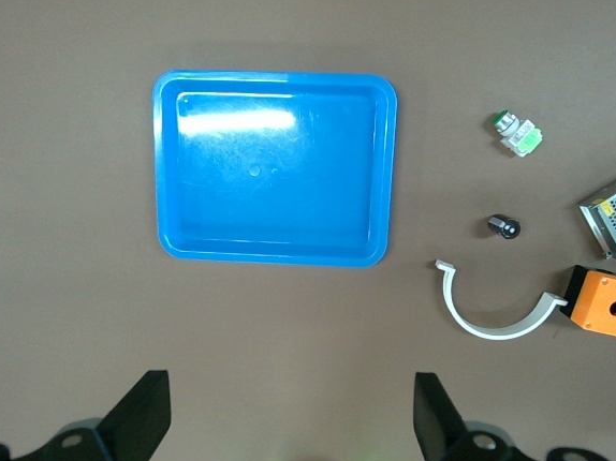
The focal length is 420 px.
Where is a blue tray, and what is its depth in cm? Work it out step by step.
Pixel: (275, 160)
Endpoints: (156, 165), (391, 171)
Size in the image = √((391 - 156)² + (171 - 165)²) = 235 px
Physical size ≈ 32.8 cm
Distance from the camera = focal length · physical size / size in the image = 420 · 32.8 / 235 = 58.6 cm
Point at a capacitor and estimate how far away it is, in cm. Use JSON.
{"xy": [501, 224], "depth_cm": 56.4}
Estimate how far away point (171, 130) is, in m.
0.586
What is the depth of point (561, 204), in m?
0.596
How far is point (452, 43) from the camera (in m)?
0.555
